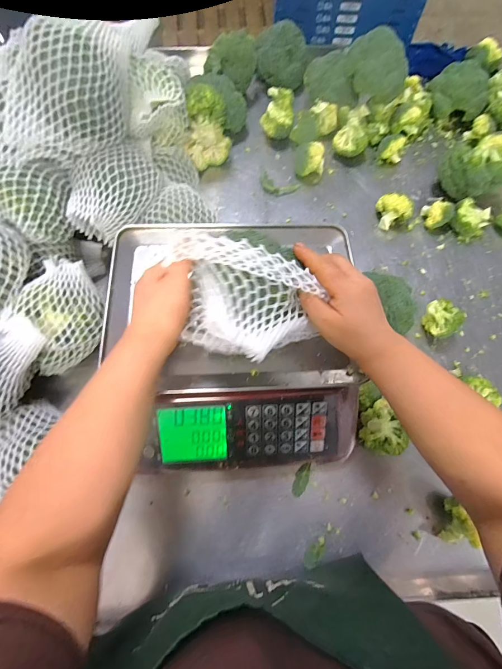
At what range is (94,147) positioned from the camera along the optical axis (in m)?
0.46

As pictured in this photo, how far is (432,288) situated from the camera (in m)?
0.59

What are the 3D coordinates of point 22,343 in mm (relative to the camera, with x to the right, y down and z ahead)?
(-302, 12, 413)

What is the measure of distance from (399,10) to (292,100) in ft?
3.92

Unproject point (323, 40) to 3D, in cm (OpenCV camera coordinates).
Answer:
(33.7, -137.0, 145.7)

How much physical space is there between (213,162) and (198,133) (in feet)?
0.26

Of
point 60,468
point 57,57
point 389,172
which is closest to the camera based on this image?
point 60,468

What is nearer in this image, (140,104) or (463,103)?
(140,104)

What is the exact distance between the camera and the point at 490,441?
27.6 centimetres

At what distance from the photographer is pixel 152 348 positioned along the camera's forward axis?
0.29 metres

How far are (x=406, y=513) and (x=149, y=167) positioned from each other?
65.3 cm

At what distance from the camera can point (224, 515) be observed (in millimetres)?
443

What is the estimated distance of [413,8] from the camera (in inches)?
52.02

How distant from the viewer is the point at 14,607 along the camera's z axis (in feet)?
0.62

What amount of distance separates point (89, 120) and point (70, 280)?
217mm

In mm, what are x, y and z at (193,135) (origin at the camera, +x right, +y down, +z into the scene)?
(-111, -381, 600)

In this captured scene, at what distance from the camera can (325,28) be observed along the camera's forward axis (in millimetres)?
1417

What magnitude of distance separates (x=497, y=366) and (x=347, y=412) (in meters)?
0.31

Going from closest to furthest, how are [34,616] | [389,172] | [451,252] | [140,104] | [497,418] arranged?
[34,616], [497,418], [140,104], [451,252], [389,172]

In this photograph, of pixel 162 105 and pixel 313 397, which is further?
pixel 162 105

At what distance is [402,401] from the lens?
1.035 ft

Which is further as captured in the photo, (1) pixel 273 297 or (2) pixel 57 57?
(2) pixel 57 57

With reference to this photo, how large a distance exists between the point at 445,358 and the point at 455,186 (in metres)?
0.35
